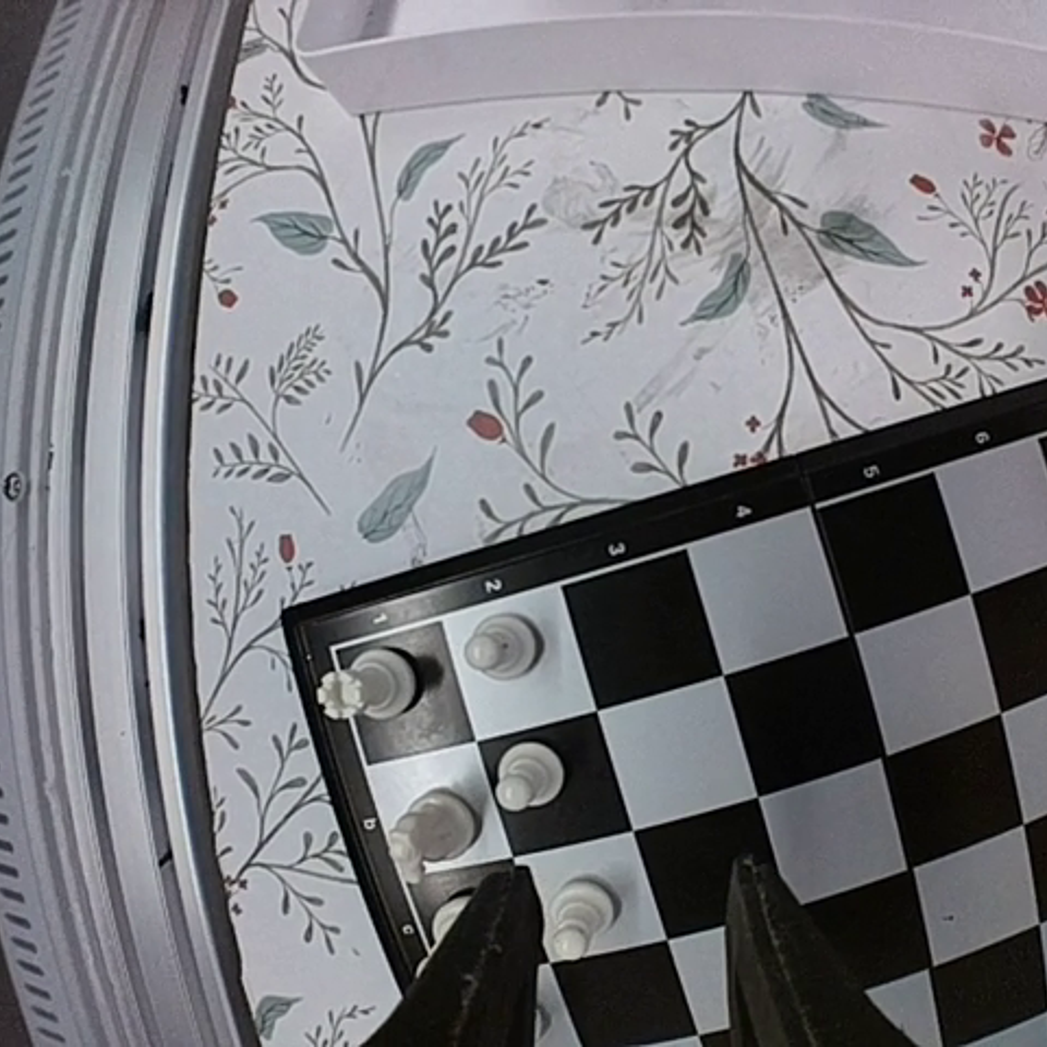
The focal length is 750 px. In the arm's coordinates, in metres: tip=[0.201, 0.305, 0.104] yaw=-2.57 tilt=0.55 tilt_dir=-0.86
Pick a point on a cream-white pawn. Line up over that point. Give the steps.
Cream-white pawn: at (583, 915)
Where the gripper would land: (655, 770)
Offset right in the picture ≈ -0.018 m
Offset up in the picture ≈ -0.035 m
Picture right, in the arm's axes = (cos(yaw), sin(yaw)) = (cos(-2.57), sin(-2.57)) = (-0.841, -0.541)
Picture up, in the arm's axes = (-sin(yaw), cos(yaw)) = (0.541, -0.841)
Move = offset right × picture right + offset up × picture up = -0.018 × (-0.841, -0.541) + (-0.035) × (0.541, -0.841) = (-0.004, 0.039) m
New position = tip + move = (0.201, 0.305) + (-0.004, 0.039) = (0.197, 0.344) m
Distance to move = √((-0.004)² + 0.039²) = 0.039 m
Already lined up (within 0.02 m)? 0.039 ≥ 0.02, so no
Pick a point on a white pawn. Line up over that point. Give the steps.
White pawn: at (531, 768)
Where the gripper would land: (655, 770)
Offset right in the picture ≈ -0.029 m
Offset up in the picture ≈ 0.003 m
Picture right, in the arm's axes = (cos(yaw), sin(yaw)) = (cos(-2.57), sin(-2.57)) = (-0.841, -0.541)
Picture up, in the arm's axes = (-sin(yaw), cos(yaw)) = (0.541, -0.841)
Move = offset right × picture right + offset up × picture up = -0.029 × (-0.841, -0.541) + 0.003 × (0.541, -0.841) = (0.026, 0.013) m
New position = tip + move = (0.201, 0.305) + (0.026, 0.013) = (0.227, 0.318) m
Distance to move = √(0.026² + 0.013²) = 0.029 m
Already lined up (within 0.02 m)? 0.029 ≥ 0.02, so no
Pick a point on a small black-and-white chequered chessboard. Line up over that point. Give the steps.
Small black-and-white chequered chessboard: at (849, 664)
Where the gripper would land: (655, 770)
Offset right in the picture ≈ 0.047 m
Offset up in the picture ≈ 0.025 m
Picture right, in the arm's axes = (cos(yaw), sin(yaw)) = (cos(-2.57), sin(-2.57)) = (-0.841, -0.541)
Picture up, in the arm's axes = (-sin(yaw), cos(yaw)) = (0.541, -0.841)
Move = offset right × picture right + offset up × picture up = 0.047 × (-0.841, -0.541) + 0.025 × (0.541, -0.841) = (-0.026, -0.046) m
New position = tip + move = (0.201, 0.305) + (-0.026, -0.046) = (0.175, 0.259) m
Distance to move = √((-0.026)² + (-0.046)²) = 0.053 m
Already lined up (within 0.02 m)? 0.053 ≥ 0.02, so no
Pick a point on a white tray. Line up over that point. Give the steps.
White tray: at (1043, 59)
Where the gripper would land: (655, 770)
Offset right in the picture ≈ 0.123 m
Offset up in the picture ≈ 0.190 m
Picture right, in the arm's axes = (cos(yaw), sin(yaw)) = (cos(-2.57), sin(-2.57)) = (-0.841, -0.541)
Picture up, in the arm's axes = (-sin(yaw), cos(yaw)) = (0.541, -0.841)
Move = offset right × picture right + offset up × picture up = 0.123 × (-0.841, -0.541) + 0.190 × (0.541, -0.841) = (-0.001, -0.226) m
New position = tip + move = (0.201, 0.305) + (-0.001, -0.226) = (0.200, 0.079) m
Distance to move = √((-0.001)² + (-0.226)²) = 0.226 m
Already lined up (within 0.02 m)? 0.226 ≥ 0.02, so no
